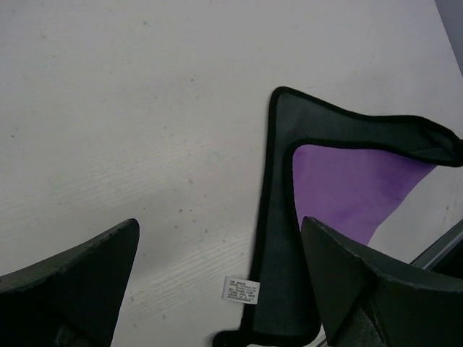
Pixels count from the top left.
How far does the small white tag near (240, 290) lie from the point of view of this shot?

About 27.6 cm from the camera.

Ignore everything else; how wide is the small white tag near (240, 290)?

Roughly 2.0 cm.

